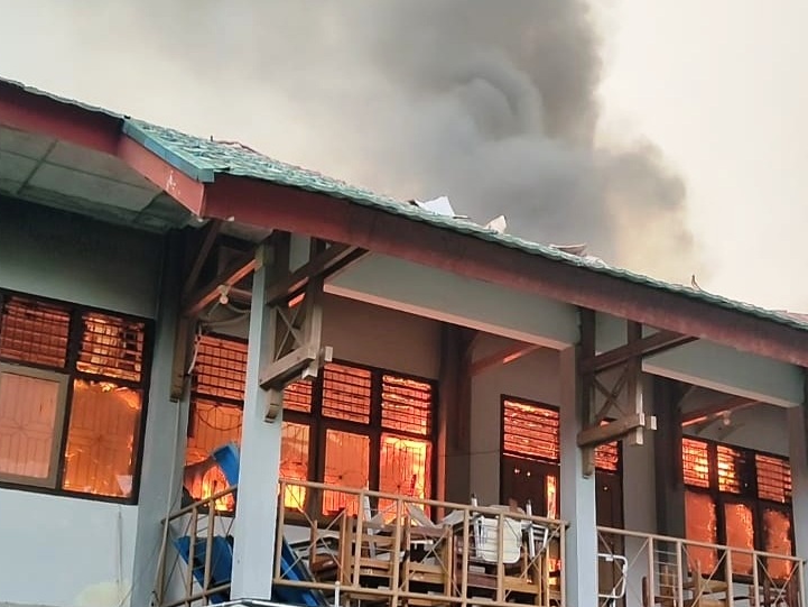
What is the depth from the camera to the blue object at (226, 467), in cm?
978.9
